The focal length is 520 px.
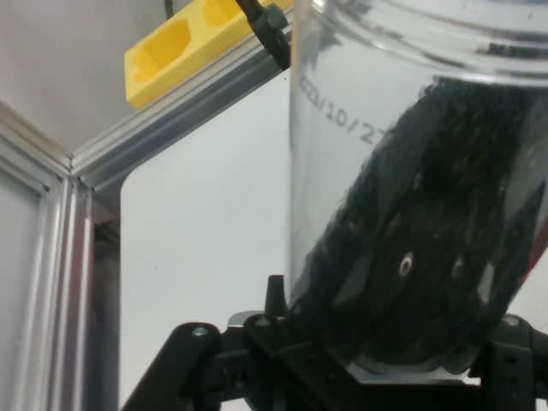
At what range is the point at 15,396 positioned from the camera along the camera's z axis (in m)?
0.500

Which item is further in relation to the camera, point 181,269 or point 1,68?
point 1,68

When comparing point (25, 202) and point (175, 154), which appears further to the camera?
point (25, 202)

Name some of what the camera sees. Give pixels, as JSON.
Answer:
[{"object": "jar", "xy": [411, 172]}]

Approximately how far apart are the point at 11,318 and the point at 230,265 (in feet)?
0.838

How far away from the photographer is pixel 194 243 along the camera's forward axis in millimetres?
487

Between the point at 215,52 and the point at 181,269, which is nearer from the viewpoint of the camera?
the point at 181,269

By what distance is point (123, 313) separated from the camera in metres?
0.474

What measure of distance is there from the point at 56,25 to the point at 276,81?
0.528 m

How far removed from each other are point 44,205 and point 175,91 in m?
0.214

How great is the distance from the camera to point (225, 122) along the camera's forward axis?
1.738ft

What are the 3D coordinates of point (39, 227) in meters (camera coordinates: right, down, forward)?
(-0.280, 0.027, 0.626)

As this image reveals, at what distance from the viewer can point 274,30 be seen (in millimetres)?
530

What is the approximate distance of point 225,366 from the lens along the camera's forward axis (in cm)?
12.8

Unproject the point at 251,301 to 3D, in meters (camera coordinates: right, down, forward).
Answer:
(-0.019, 0.081, 0.431)

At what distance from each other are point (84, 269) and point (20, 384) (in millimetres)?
146

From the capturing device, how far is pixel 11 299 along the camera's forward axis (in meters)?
0.552

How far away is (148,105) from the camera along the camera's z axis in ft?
2.168
